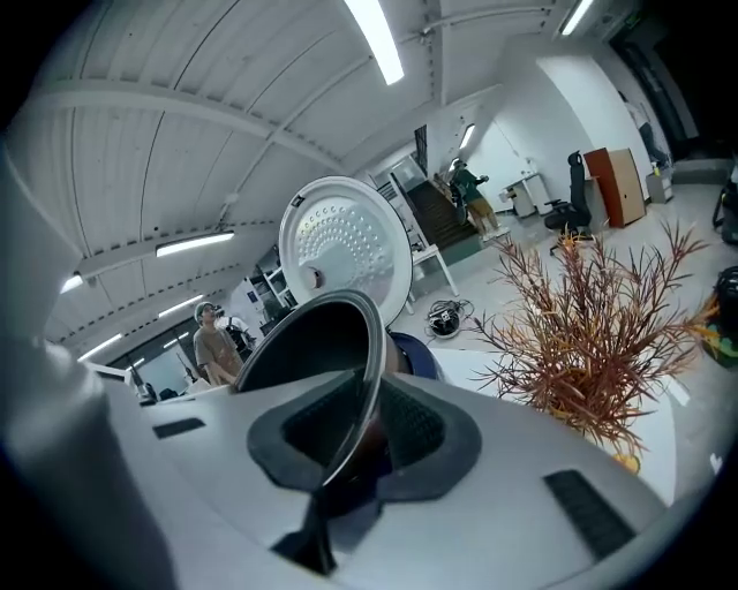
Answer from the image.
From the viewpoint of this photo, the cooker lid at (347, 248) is 0.9 feet away.
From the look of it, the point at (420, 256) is 7.8 feet from the camera.
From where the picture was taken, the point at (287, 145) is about 5.1 feet away.
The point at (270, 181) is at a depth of 7.2 feet.
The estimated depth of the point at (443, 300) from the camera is 7.9 feet.
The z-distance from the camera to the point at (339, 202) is 0.8 feet.
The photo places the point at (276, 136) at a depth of 4.3 feet.
